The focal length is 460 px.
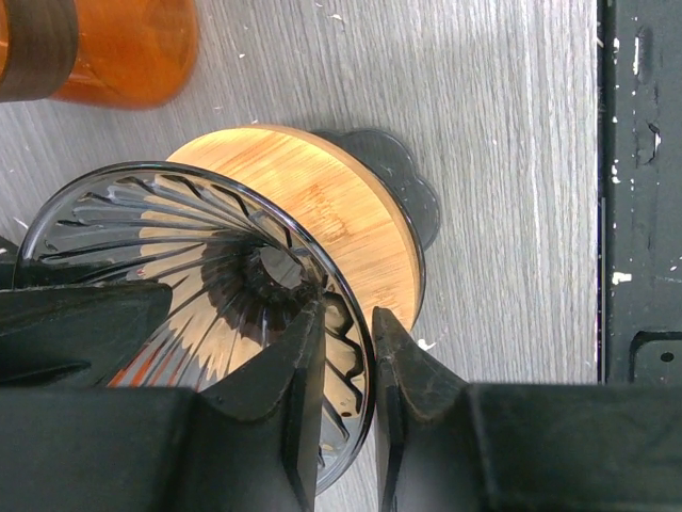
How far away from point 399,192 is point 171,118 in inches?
5.57

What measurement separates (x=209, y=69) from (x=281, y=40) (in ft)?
0.151

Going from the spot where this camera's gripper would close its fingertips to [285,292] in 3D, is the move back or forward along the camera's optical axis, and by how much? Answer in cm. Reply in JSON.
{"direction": "forward", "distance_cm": 5.0}

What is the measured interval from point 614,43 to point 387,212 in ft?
0.455

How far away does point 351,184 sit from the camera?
158mm

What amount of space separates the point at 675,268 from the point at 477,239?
3.87 inches

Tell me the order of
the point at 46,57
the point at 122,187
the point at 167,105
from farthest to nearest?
the point at 167,105
the point at 46,57
the point at 122,187

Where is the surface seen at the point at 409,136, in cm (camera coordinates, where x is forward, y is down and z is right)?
(24.0, -6.3, 3.6)

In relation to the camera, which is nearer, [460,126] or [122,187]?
[122,187]

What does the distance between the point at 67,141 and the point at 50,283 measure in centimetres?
18.5

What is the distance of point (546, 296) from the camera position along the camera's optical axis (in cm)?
25.2

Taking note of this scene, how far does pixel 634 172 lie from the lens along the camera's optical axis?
216mm

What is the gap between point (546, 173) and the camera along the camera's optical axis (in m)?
0.228

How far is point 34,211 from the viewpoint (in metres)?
0.330

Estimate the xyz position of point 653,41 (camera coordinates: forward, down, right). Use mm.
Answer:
(195, -94, 137)

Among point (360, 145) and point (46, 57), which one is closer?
point (46, 57)

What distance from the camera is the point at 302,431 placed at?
7.8cm

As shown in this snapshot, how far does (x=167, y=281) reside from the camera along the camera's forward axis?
18.2 cm

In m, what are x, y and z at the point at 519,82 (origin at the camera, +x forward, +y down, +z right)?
(0.216, -0.083, 0.085)

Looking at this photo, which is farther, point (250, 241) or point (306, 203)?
point (250, 241)

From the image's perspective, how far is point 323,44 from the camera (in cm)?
23.5

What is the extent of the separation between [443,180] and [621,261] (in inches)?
3.98

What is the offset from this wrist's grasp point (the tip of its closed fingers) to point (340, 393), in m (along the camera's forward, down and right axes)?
(0.002, 0.026, -0.002)

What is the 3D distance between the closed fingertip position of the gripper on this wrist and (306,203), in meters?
0.042

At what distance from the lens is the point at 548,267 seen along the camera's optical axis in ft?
0.805

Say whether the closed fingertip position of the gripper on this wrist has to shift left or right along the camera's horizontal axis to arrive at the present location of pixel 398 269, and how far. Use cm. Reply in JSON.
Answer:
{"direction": "right", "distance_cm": 1.8}

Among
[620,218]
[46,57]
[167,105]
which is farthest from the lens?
[167,105]
